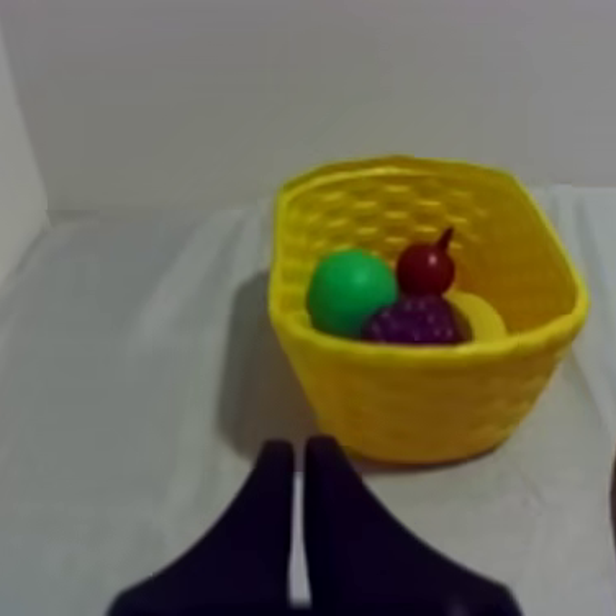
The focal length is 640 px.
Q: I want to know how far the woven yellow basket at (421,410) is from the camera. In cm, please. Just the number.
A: 33.5
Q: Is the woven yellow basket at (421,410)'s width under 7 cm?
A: no
